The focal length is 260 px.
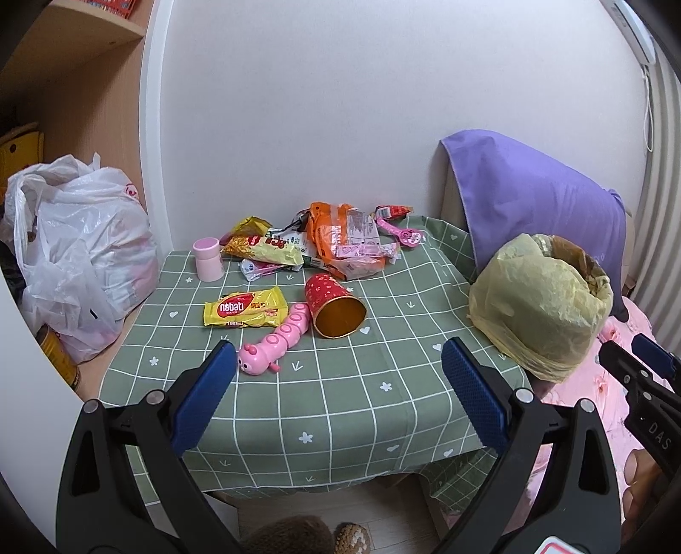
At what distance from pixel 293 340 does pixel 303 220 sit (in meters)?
0.24

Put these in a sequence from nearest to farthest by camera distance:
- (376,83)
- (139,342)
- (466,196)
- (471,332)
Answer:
(139,342), (471,332), (376,83), (466,196)

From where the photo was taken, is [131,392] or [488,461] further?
[488,461]

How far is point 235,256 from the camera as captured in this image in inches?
19.68

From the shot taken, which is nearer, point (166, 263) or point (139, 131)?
point (139, 131)

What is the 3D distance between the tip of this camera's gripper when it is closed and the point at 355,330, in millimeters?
229

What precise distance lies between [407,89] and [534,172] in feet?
1.12

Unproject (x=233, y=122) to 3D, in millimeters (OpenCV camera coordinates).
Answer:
(-191, -276, 399)

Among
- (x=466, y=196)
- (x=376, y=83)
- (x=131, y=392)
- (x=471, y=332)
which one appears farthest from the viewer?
(x=466, y=196)

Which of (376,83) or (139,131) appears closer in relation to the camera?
(139,131)

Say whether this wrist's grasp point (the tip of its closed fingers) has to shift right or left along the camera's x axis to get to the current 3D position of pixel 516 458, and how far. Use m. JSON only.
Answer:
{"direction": "right", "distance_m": 0.043}

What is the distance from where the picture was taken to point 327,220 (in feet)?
1.55

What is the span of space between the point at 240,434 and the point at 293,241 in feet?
1.10

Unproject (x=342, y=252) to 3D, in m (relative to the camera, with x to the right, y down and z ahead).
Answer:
(0.011, -0.036, 0.448)

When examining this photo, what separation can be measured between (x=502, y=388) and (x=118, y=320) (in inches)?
17.29

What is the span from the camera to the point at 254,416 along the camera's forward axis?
0.745 ft

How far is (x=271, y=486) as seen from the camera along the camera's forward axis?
9.60 inches

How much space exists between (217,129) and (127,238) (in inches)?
10.13

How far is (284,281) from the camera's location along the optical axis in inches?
17.55

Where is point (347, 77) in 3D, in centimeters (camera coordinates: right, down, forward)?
(2.1, -36.4, 39.0)

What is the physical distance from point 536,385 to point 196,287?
1.948 feet

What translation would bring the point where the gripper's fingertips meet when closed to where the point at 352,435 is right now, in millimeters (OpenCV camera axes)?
(17, 133, 101)

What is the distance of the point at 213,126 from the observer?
393 millimetres

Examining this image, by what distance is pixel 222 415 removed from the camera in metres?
0.22

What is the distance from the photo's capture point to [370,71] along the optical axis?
0.39 metres

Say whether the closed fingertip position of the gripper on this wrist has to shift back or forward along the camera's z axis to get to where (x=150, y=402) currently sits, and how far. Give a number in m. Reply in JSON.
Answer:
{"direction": "back", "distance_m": 0.073}

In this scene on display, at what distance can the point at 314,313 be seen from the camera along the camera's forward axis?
0.32 m
